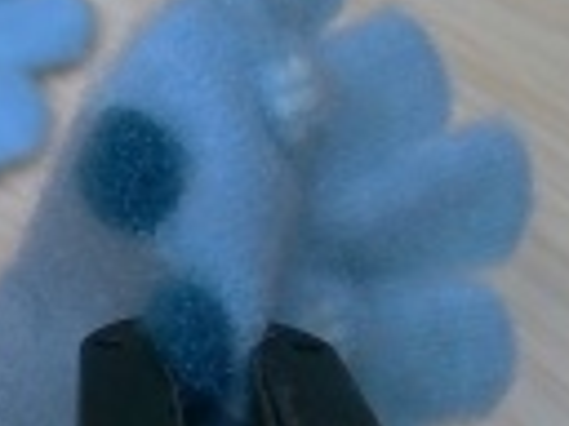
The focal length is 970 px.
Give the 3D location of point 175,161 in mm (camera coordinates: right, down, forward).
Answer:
(-10, -4, 88)

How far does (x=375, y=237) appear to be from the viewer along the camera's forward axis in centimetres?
11.4

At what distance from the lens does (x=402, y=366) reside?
11.2 cm

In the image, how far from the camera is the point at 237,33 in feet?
0.310

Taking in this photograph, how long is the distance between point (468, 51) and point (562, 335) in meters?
0.070

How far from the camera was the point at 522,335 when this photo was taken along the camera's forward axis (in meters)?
0.221

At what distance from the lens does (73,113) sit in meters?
0.223

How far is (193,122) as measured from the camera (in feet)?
0.293

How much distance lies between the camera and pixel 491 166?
0.121m

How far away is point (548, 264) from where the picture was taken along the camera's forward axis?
22.8cm

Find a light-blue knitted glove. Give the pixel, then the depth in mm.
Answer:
[317, 215], 110 mm

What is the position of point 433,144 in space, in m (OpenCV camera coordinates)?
(0.017, -0.008, 0.121)

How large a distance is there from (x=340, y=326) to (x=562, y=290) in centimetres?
13.1

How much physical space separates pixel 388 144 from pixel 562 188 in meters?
0.127
